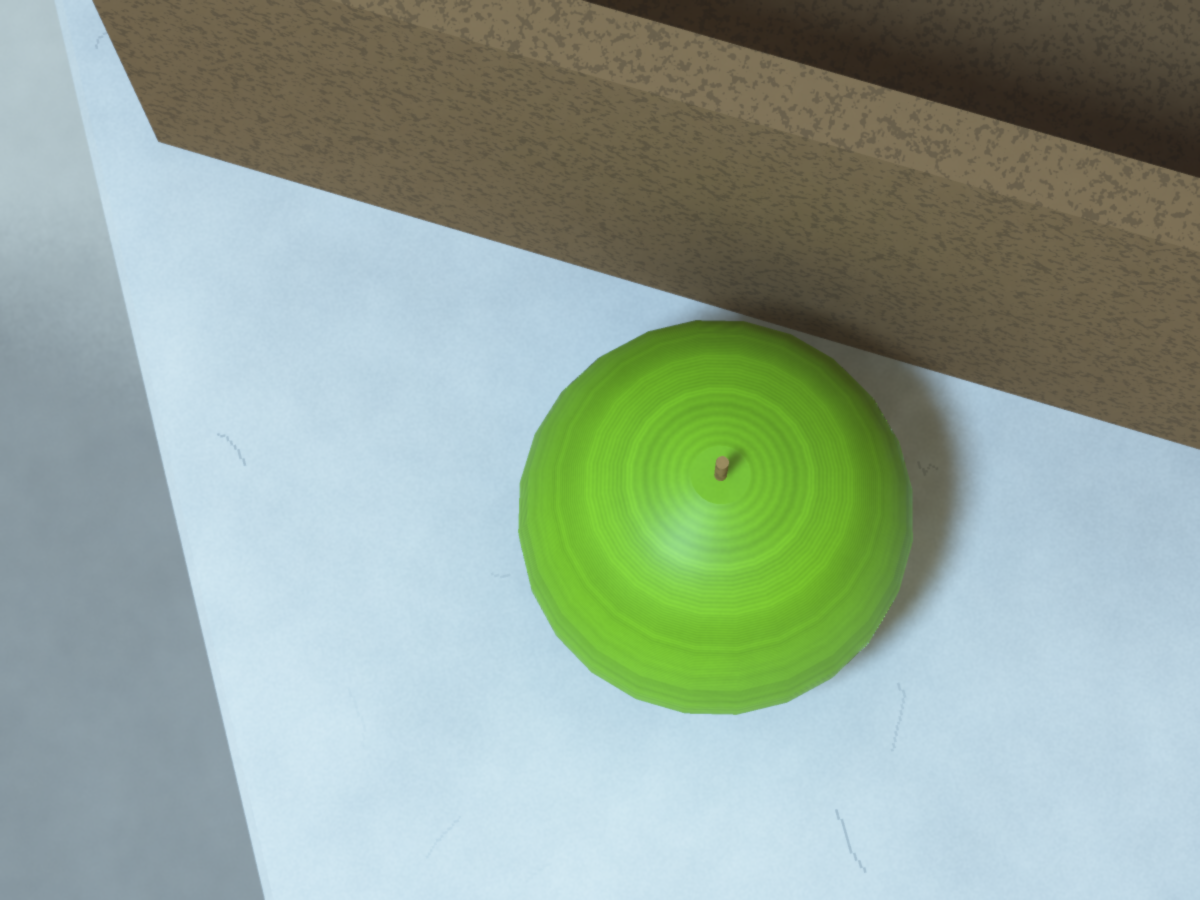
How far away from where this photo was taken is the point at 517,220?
0.618 meters

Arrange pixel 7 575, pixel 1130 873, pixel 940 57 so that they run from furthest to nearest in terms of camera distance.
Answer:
1. pixel 7 575
2. pixel 940 57
3. pixel 1130 873

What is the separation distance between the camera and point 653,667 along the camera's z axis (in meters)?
0.559

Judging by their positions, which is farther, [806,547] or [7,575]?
[7,575]

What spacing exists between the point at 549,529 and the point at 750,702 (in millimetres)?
54

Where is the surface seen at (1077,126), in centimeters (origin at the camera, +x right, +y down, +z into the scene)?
(10.8, -7.3, 64.0)

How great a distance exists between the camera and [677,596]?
548mm

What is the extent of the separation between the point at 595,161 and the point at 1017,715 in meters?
0.154

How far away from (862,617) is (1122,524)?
0.287 ft

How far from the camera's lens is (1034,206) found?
0.514 m

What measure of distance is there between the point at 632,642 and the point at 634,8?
166 mm

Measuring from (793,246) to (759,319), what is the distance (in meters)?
0.057

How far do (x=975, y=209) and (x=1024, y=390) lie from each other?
4.16 inches

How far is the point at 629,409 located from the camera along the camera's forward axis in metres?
0.557

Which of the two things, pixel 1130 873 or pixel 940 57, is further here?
pixel 940 57

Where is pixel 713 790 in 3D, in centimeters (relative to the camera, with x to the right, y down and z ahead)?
(2.4, 7.3, 60.8)

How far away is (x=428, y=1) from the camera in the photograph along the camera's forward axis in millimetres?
524

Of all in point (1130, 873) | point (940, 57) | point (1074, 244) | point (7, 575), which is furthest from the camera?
point (7, 575)

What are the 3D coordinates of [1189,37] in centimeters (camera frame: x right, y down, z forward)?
(13.5, -9.4, 64.5)

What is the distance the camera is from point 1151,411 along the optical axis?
23.99 inches

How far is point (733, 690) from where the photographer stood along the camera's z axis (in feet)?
1.844

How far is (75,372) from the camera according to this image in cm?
146.1
